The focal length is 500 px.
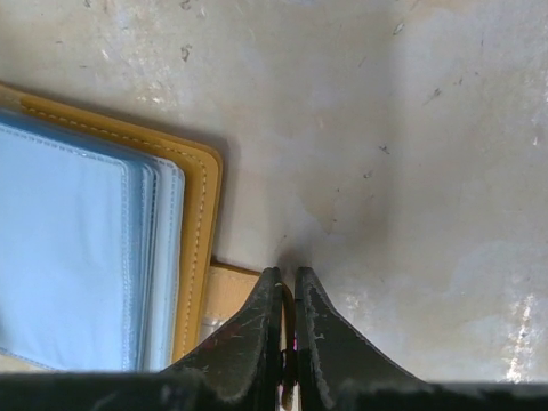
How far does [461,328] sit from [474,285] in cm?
1.6

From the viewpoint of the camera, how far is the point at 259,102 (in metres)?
0.126

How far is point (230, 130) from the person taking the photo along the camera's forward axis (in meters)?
0.132

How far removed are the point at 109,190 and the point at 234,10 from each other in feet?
0.181

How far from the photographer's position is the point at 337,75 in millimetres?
117

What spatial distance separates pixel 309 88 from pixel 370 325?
0.077 m

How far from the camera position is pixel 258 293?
11.8 cm

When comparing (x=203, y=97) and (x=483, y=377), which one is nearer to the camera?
(x=203, y=97)

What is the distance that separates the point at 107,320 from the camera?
153mm

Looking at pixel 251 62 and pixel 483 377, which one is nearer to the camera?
pixel 251 62

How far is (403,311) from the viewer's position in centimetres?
14.8

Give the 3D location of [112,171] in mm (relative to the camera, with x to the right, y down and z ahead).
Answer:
(-41, -9, 128)

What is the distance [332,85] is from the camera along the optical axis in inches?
4.69

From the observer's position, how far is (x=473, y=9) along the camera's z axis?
10.3cm

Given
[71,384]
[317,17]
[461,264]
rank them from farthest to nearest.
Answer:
[461,264], [317,17], [71,384]

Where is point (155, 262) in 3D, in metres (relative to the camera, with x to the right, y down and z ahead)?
(-0.034, 0.016, 0.144)

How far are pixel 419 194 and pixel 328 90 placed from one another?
0.036 meters

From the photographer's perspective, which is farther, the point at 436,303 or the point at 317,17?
the point at 436,303

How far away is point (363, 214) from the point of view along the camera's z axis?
0.134 meters

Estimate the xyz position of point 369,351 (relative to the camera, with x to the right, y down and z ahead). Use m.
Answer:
(0.017, 0.025, 0.084)

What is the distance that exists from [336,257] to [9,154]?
9.3 cm

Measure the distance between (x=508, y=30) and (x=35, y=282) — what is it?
0.477ft

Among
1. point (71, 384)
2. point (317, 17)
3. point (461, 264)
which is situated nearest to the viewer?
point (71, 384)
